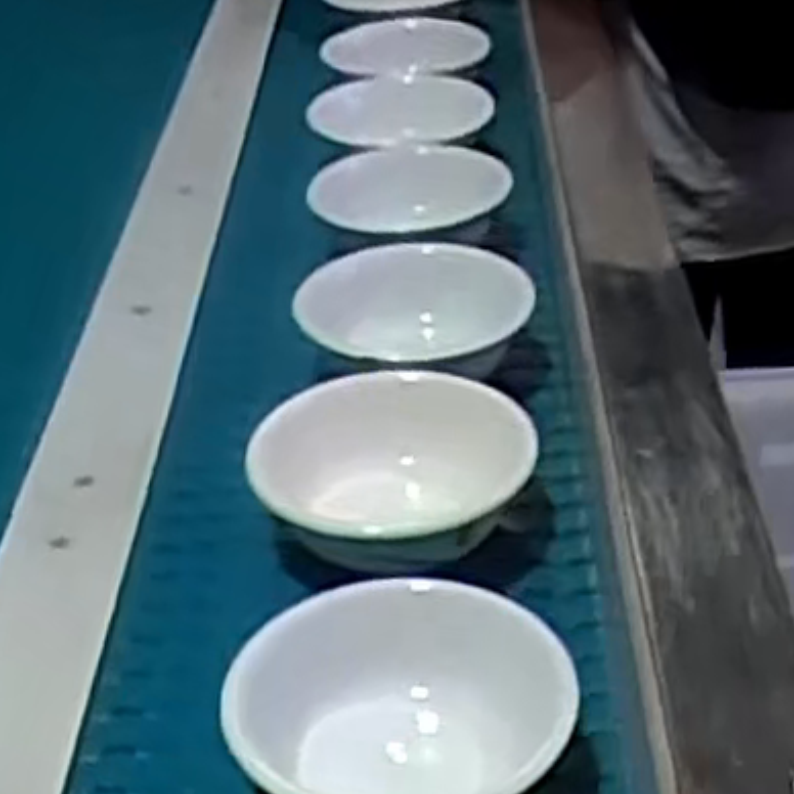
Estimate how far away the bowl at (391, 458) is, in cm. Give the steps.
Edges: (244, 467), (536, 467)
Real size ≈ 12.1 cm
Size in pixels = 536 - 244 = 292 px
Focal length ≈ 1460 px
Depth = focal length · real size / size in pixels = 1460 · 12.1 / 292 = 60.5 cm
